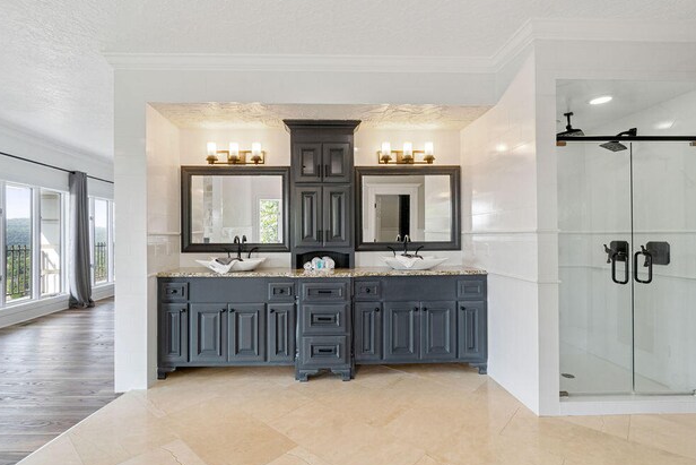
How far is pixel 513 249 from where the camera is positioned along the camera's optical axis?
292cm

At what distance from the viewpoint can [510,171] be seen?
298 centimetres

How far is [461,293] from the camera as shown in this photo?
3.35 meters

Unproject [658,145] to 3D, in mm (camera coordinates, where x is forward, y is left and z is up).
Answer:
(2924, -2495, 699)

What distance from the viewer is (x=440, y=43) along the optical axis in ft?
9.45

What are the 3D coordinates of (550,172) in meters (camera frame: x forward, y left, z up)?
(2.60, -1.45, 0.43)

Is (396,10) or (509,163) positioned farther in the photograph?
(509,163)

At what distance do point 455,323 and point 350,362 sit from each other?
1.02 m

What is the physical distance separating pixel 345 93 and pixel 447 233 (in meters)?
1.81

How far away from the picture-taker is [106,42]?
285 cm

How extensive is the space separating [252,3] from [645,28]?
2.78 metres

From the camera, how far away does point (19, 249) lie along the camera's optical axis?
563cm

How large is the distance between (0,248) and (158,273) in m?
3.86

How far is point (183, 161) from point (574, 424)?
4102 mm

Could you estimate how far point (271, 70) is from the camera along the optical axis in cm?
312

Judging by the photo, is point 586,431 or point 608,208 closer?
point 586,431

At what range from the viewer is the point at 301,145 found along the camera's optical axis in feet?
11.8

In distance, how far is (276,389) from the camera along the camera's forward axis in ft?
9.96

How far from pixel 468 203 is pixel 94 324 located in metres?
5.39

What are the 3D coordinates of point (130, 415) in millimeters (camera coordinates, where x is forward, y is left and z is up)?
(2614, 1545, -1301)
